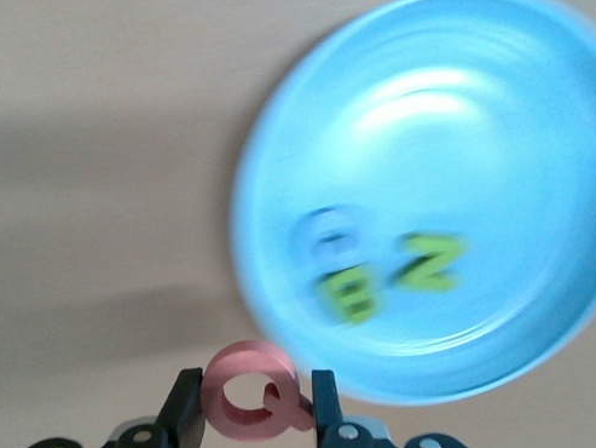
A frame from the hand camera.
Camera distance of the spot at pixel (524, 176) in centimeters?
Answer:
24.1 centimetres
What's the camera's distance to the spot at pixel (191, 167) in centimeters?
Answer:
21.6 centimetres
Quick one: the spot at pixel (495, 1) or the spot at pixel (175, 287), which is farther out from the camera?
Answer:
the spot at pixel (175, 287)
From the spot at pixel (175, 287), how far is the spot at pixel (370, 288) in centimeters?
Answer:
9.8 centimetres
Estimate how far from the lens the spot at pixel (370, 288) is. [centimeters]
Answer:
24.1 centimetres
